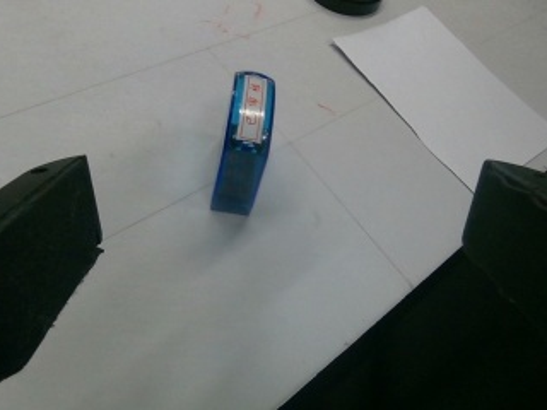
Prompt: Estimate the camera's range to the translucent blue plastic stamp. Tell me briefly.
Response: Estimated at 15.2 cm.

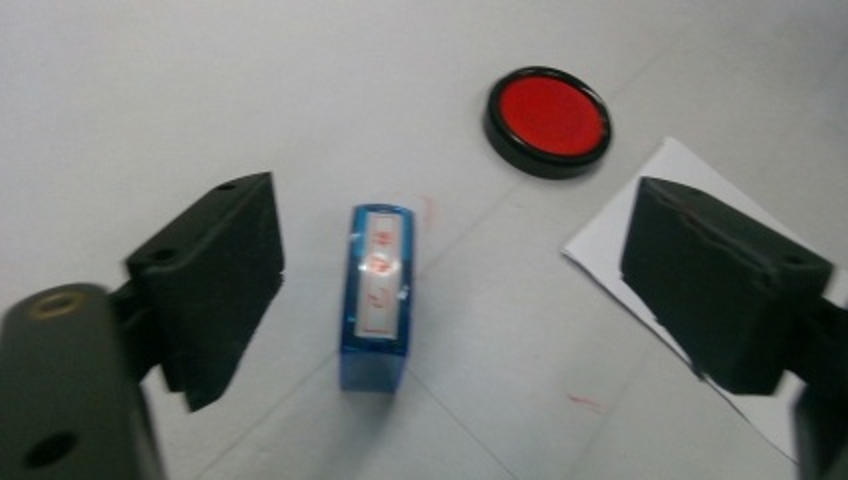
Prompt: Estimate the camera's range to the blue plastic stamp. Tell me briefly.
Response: Estimated at 12.3 cm.

